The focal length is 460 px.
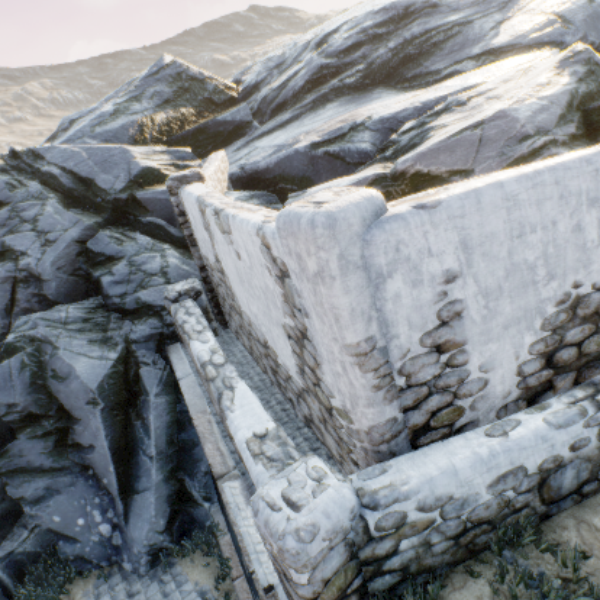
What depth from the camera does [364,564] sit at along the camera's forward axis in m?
3.88

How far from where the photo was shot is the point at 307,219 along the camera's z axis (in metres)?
3.36

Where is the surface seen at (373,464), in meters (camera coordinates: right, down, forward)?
(0.67, 1.46, 4.29)

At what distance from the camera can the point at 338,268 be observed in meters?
3.41

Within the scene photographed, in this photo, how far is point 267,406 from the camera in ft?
23.1

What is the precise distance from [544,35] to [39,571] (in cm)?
1820

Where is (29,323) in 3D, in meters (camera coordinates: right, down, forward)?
(-5.53, 0.44, 9.88)

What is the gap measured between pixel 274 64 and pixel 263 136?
6030mm

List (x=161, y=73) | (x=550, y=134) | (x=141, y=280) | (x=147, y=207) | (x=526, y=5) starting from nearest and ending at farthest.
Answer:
1. (x=550, y=134)
2. (x=141, y=280)
3. (x=147, y=207)
4. (x=526, y=5)
5. (x=161, y=73)

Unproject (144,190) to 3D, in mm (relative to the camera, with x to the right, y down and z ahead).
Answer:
(-3803, -2730, 11396)

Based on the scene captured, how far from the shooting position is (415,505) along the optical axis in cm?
382

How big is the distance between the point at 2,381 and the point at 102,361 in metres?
1.98

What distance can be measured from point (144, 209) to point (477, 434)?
9.53 meters

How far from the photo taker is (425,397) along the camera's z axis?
4.10m

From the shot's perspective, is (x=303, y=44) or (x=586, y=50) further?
(x=303, y=44)

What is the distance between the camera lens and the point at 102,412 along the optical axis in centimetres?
934

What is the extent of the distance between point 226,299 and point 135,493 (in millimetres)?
4305

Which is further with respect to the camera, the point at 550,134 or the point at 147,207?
the point at 147,207

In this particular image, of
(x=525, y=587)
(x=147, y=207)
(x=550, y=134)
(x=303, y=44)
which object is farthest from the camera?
(x=303, y=44)

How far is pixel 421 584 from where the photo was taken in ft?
13.5

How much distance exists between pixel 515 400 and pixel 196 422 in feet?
15.2

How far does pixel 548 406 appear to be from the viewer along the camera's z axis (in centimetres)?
422
